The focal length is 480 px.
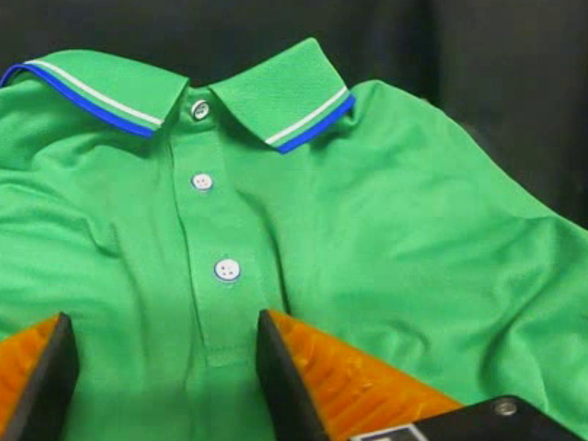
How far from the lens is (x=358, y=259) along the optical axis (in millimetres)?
195

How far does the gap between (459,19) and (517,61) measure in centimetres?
14.3

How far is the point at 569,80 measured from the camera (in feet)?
2.42

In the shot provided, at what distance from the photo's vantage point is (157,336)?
153 millimetres

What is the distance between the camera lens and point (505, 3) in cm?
72.4

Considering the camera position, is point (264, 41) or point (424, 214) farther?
point (264, 41)

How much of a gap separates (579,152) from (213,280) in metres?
0.87

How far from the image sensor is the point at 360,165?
9.03 inches

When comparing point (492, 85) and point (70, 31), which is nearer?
point (70, 31)

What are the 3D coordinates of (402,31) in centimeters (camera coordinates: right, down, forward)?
(23.8, -41.8, 88.0)

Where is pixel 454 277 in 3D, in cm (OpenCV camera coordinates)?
(6.9, 2.9, 19.4)

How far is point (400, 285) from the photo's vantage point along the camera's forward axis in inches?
7.46

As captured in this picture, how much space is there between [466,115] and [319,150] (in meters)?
0.75

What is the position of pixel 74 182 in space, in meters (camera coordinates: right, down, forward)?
(-0.094, -0.017, 0.190)

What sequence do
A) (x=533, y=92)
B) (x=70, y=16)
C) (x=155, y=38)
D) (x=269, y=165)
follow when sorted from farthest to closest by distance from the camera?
(x=533, y=92) → (x=155, y=38) → (x=70, y=16) → (x=269, y=165)

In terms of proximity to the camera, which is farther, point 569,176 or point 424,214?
point 569,176

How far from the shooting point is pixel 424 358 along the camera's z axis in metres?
0.17

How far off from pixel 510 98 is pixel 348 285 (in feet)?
2.59

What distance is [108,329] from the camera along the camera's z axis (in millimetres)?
151

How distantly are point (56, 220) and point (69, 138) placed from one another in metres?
0.05

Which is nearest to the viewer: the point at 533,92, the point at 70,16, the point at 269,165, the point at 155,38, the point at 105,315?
the point at 105,315

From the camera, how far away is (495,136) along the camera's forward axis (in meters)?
0.87

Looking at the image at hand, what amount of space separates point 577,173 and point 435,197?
77.9cm
